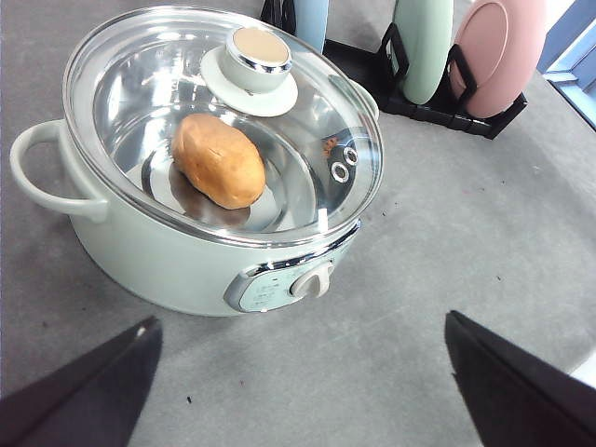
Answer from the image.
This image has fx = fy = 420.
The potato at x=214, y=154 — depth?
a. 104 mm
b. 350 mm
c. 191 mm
b
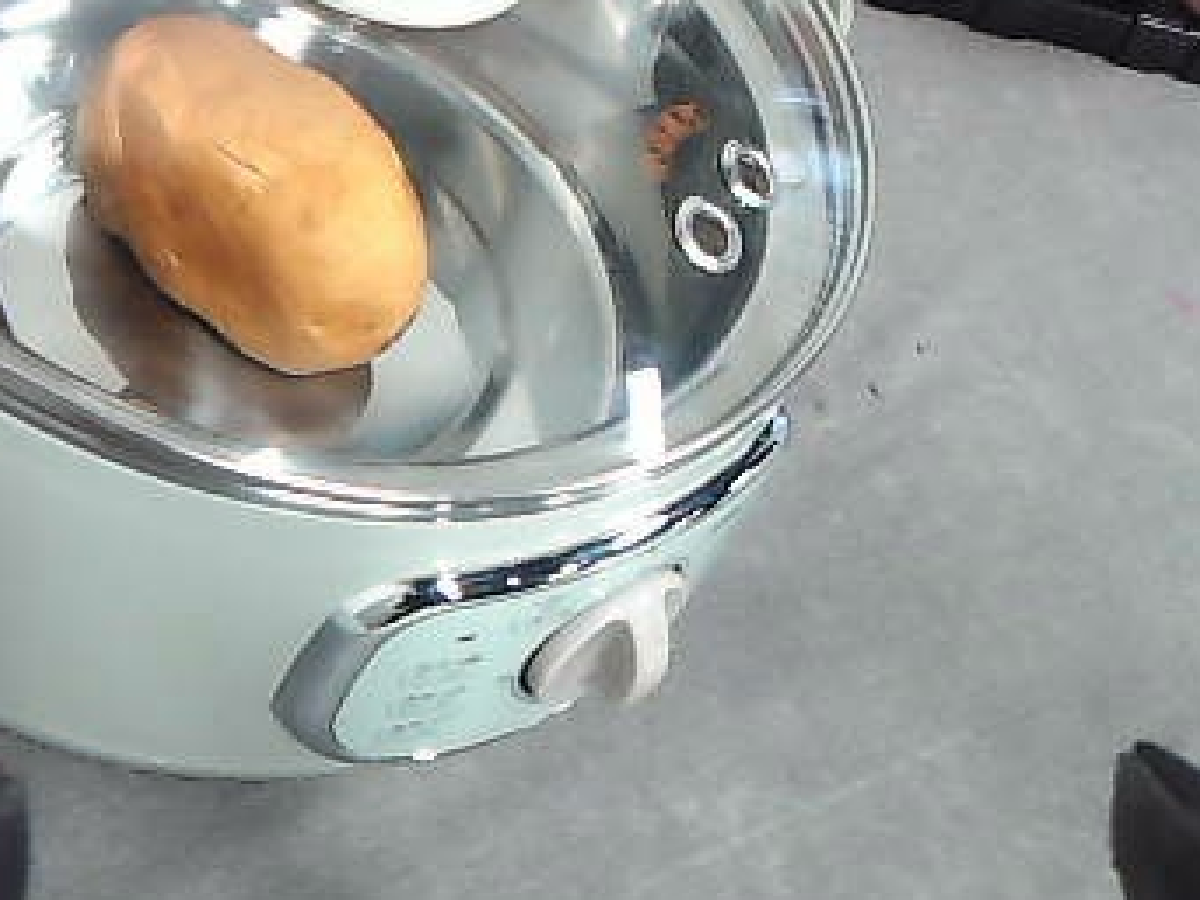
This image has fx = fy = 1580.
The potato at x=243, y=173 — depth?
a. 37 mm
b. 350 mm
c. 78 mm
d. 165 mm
b
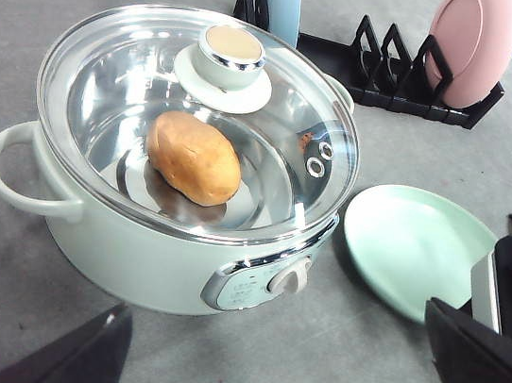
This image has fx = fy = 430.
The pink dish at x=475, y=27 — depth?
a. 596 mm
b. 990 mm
a
